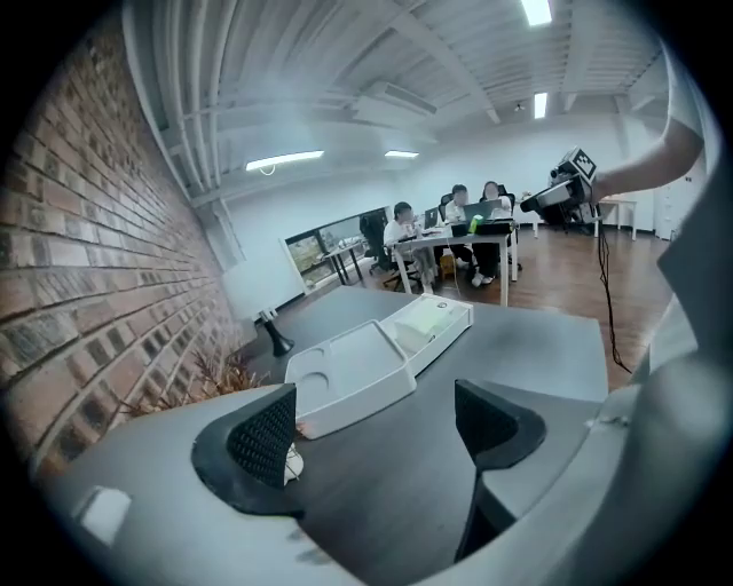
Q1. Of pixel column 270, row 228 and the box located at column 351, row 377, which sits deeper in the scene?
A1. pixel column 270, row 228

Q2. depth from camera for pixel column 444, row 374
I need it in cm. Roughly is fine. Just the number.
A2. 33

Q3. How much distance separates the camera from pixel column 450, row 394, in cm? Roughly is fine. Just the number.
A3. 29

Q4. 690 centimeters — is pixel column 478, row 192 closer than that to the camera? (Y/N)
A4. Y

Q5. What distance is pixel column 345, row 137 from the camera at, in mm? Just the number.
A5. 2504

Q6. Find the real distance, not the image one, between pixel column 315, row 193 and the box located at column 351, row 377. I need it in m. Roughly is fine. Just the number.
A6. 4.16

